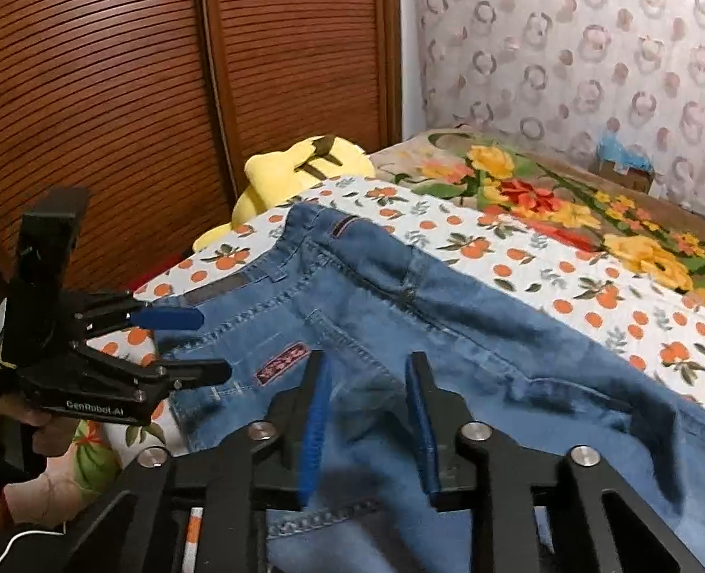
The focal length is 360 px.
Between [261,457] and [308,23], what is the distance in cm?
115.8

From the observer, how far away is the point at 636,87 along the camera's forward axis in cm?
124.2

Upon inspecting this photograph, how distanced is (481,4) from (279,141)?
1.540 metres

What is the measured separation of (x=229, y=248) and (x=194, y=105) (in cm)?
59.9

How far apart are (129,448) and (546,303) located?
389mm

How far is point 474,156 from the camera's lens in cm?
122.4

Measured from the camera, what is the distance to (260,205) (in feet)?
2.467

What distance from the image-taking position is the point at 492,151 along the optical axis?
1254 millimetres

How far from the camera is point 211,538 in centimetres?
5.3

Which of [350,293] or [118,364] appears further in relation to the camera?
[350,293]

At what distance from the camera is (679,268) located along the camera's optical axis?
73.5 centimetres

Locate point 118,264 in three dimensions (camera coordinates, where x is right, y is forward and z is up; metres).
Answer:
(-0.589, 0.809, 0.051)

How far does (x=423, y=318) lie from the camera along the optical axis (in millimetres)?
295

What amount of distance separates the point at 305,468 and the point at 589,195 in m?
1.299

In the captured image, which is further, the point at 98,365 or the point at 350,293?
the point at 350,293

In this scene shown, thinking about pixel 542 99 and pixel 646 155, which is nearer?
pixel 646 155

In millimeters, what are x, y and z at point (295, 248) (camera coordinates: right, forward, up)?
(-59, 387, 40)

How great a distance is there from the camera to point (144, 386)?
0.169 metres

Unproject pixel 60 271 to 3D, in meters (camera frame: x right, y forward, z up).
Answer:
(-0.148, 0.147, 0.006)

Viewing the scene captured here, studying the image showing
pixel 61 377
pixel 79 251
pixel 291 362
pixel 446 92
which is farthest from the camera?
pixel 446 92

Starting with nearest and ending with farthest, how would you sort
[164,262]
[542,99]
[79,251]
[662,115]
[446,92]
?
[79,251], [164,262], [662,115], [542,99], [446,92]

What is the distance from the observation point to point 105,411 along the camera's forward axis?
158mm

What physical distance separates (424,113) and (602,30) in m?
1.269
